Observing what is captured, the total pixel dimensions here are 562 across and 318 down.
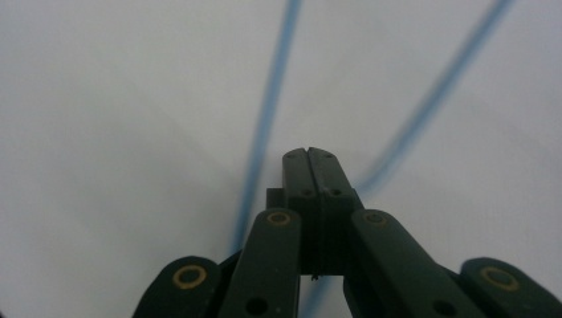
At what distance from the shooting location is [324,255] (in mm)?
73

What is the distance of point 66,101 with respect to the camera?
0.427 ft

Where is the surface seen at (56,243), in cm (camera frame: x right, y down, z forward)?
(-9.7, 3.7, 12.4)

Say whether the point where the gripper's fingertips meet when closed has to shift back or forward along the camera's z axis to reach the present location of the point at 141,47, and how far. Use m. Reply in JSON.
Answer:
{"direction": "forward", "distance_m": 0.018}

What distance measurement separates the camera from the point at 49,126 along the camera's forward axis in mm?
129

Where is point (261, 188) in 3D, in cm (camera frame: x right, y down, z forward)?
(-0.8, 1.3, 12.1)

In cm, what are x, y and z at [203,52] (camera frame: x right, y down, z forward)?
(-3.4, -4.7, 12.8)

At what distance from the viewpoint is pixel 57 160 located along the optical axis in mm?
128

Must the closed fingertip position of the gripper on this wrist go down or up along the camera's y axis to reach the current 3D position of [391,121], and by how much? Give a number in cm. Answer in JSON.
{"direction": "up", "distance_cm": 2.2}

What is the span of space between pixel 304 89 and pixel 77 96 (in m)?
0.10

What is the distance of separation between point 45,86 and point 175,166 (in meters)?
0.07

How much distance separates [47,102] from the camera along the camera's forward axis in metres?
0.13

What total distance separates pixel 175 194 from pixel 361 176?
78 millimetres

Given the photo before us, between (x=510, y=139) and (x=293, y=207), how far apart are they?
0.10m

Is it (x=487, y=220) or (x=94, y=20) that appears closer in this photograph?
(x=487, y=220)

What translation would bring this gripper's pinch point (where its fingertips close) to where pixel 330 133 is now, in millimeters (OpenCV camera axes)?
(12, -17, 9)

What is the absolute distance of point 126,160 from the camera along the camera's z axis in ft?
0.41

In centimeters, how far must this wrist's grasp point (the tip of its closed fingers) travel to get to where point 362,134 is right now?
3.1

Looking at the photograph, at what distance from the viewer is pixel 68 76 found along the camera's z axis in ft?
0.43

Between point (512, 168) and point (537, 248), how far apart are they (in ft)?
0.10

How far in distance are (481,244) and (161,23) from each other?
0.17 m

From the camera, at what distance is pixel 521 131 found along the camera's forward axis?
0.379 ft

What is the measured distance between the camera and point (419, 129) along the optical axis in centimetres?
11.8
